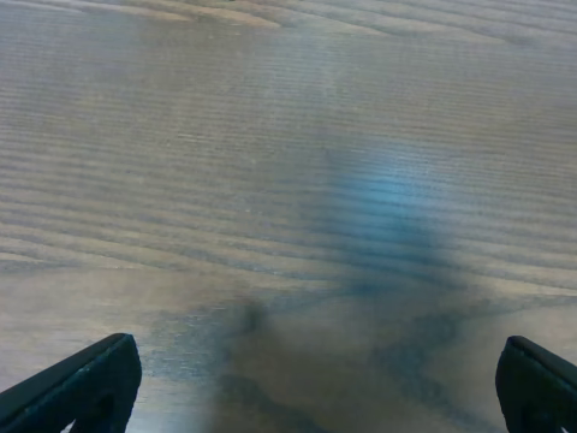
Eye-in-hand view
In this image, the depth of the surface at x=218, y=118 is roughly 23.1 cm.
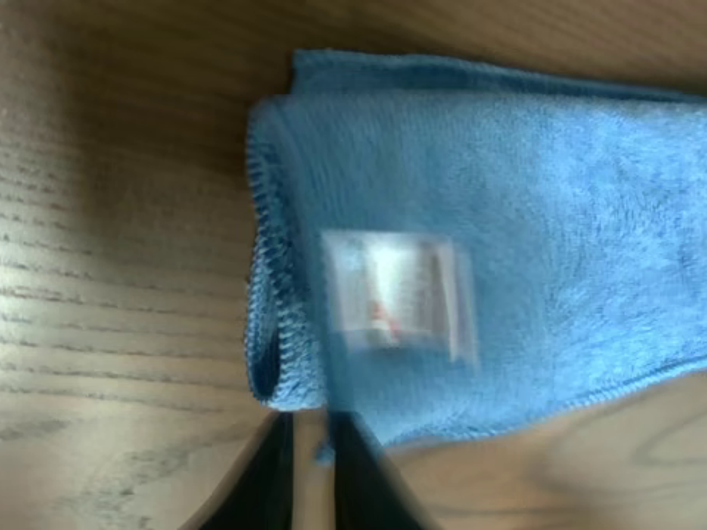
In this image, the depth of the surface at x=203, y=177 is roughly 12.4 cm.
